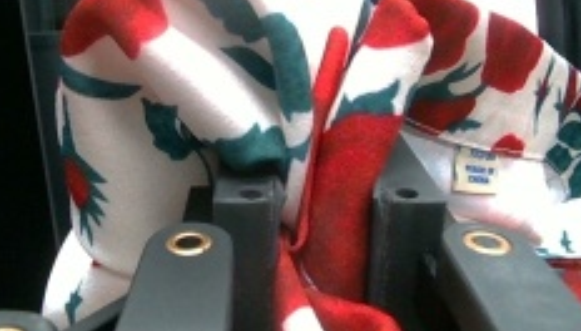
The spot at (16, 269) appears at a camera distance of 120 cm.
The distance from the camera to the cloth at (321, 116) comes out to 9 cm.
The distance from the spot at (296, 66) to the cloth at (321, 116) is 1 cm.
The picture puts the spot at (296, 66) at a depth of 9 cm.
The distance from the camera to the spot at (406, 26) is 10 cm.
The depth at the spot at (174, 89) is 9 cm.
